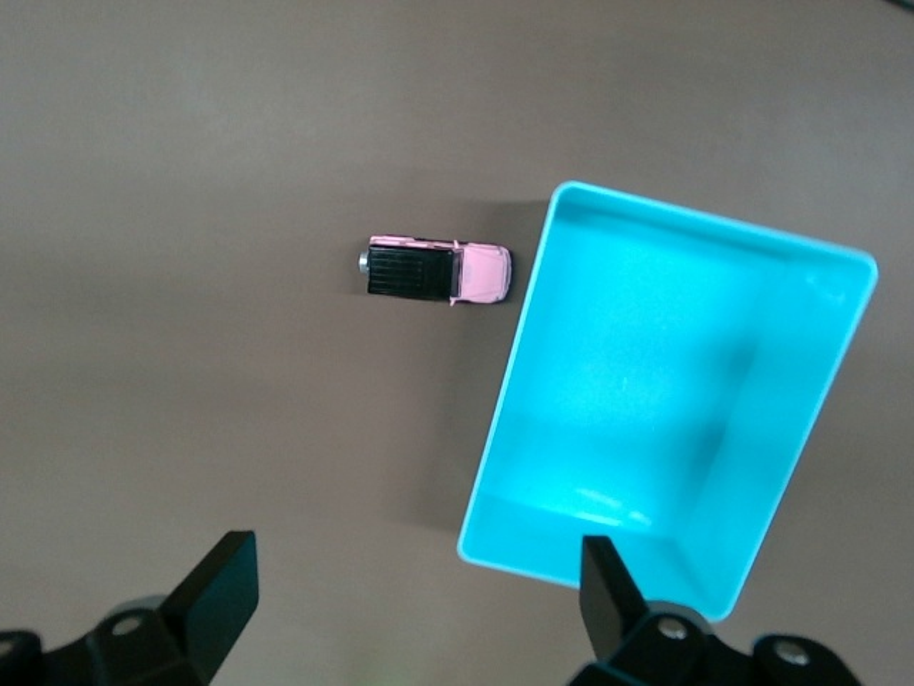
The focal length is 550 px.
From the wrist camera view, how far is the turquoise bin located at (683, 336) from the fingertips? I need it in centimeters.

41.1

